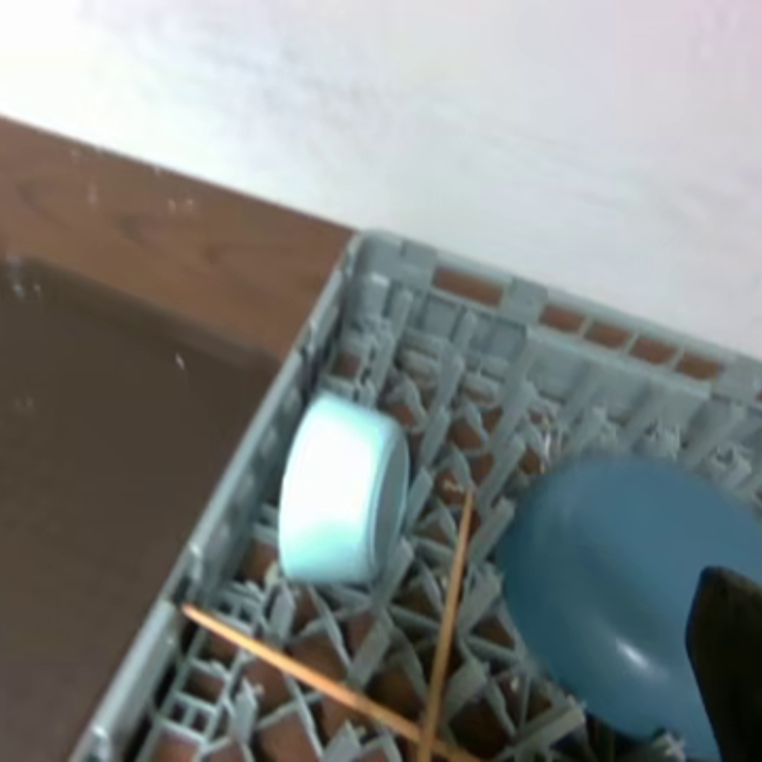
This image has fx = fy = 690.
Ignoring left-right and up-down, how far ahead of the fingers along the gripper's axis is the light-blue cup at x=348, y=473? 24.9 cm
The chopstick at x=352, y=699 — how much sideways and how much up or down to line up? 0.6 cm to the right and 24.7 cm down
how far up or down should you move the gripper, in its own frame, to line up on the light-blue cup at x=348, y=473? 13.3 cm down
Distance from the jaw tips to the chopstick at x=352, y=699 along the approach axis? 19.8 cm
